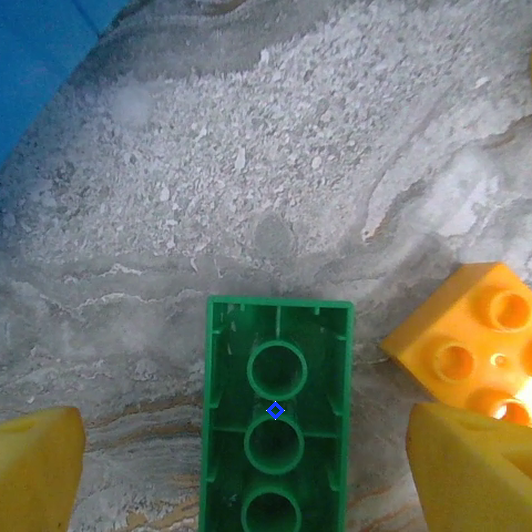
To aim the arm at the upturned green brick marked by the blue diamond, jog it 0.3 in to the right and 0.1 in up.
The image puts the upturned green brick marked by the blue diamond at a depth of 3.8 in.
